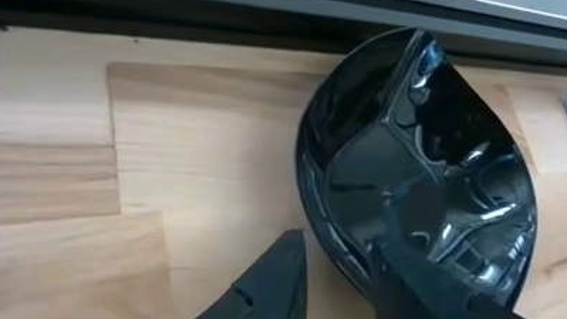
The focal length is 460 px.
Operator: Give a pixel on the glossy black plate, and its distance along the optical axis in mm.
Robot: (419, 168), 131 mm
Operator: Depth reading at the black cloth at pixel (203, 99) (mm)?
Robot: Black cloth not visible.
